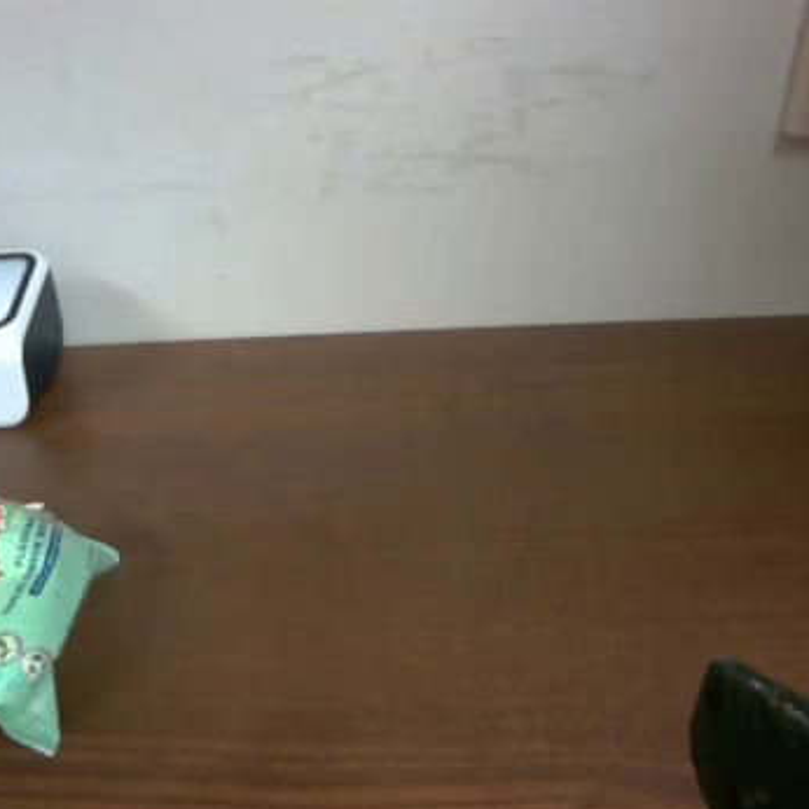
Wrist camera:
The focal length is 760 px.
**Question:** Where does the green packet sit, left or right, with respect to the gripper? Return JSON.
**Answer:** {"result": "left"}

